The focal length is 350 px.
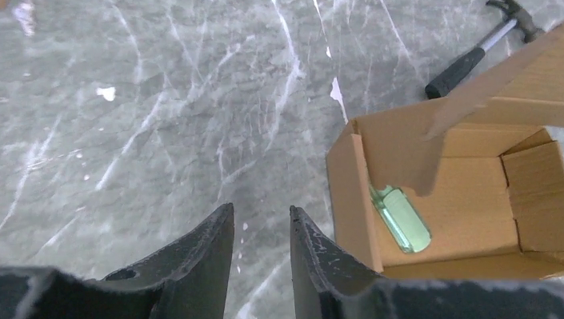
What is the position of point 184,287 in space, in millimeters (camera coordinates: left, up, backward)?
(20, -26, -68)

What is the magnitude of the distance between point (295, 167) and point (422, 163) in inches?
4.24

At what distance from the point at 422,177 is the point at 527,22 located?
0.297m

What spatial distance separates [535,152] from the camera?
29.2 cm

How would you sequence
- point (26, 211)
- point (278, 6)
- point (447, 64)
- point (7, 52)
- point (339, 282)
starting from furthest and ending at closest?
1. point (447, 64)
2. point (278, 6)
3. point (7, 52)
4. point (26, 211)
5. point (339, 282)

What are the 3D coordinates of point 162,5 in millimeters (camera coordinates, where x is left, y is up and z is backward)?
(94, 121, -273)

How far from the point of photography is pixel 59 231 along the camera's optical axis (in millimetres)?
213

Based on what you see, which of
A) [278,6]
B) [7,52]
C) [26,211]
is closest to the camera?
[26,211]

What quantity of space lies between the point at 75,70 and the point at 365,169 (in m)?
0.212

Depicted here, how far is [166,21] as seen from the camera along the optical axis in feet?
0.888

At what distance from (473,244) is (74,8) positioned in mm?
367

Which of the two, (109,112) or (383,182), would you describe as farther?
(109,112)

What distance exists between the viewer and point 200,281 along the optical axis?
8.1 centimetres

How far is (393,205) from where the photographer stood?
26.5 centimetres

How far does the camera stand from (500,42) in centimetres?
36.7

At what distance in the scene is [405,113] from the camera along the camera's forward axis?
7.35 inches

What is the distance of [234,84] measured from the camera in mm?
272

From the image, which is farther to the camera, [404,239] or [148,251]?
[404,239]

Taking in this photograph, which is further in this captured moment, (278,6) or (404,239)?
(278,6)

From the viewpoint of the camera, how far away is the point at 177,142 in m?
0.248

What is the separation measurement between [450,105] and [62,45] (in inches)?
10.02

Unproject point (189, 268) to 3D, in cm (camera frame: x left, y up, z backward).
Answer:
(2.2, -2.5, -7.9)

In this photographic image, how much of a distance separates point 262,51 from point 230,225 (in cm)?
19.4
